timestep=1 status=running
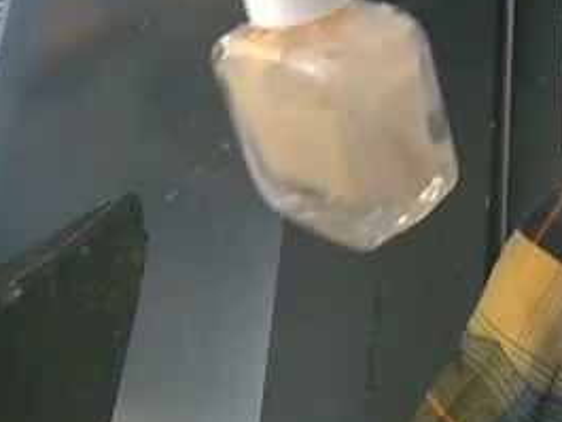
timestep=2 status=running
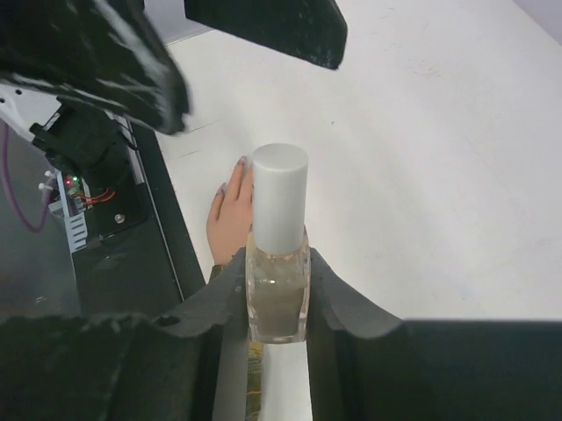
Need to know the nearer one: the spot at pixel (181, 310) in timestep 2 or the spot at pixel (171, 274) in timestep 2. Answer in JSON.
{"answer": "spot at pixel (181, 310) in timestep 2"}

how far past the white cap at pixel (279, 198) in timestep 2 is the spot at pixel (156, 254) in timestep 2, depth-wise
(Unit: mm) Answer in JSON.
{"answer_mm": 380}

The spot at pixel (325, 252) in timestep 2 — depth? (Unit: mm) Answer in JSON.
{"answer_mm": 470}

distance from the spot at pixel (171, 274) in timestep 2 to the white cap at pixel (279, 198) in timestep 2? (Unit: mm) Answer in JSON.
{"answer_mm": 408}

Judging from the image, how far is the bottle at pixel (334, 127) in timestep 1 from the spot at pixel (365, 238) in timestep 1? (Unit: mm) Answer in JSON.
{"answer_mm": 22}

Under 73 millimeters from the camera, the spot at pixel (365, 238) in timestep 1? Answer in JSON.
{"answer": false}

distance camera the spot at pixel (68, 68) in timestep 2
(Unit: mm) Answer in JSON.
{"answer_mm": 89}

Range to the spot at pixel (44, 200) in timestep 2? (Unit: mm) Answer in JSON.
{"answer_mm": 518}

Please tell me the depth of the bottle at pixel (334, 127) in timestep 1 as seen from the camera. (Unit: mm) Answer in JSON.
{"answer_mm": 123}

